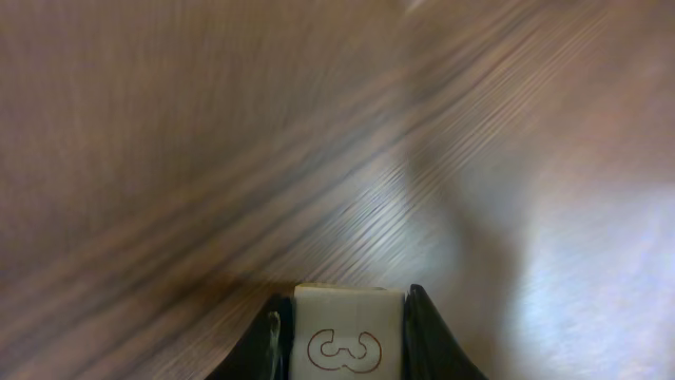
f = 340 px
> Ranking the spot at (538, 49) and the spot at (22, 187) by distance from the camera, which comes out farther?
spot at (538, 49)
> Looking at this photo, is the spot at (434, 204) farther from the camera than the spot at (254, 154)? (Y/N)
Y
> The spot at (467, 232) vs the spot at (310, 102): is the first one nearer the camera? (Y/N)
N
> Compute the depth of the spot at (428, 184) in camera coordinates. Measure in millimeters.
163
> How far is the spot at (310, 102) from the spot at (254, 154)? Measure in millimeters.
32
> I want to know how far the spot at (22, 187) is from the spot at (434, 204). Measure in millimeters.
151
